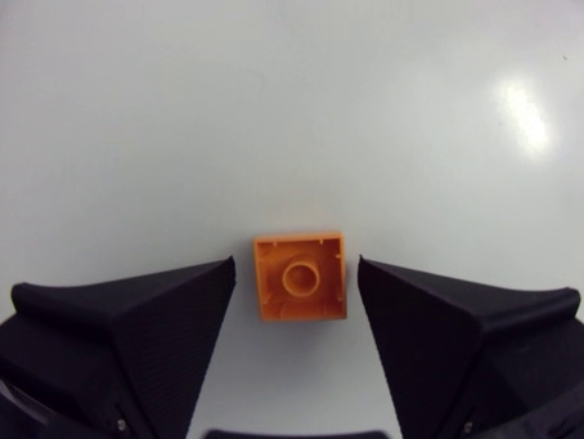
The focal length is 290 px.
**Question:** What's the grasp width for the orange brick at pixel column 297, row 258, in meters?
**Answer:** 0.034m

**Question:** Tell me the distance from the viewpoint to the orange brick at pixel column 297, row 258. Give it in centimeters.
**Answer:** 11.0cm

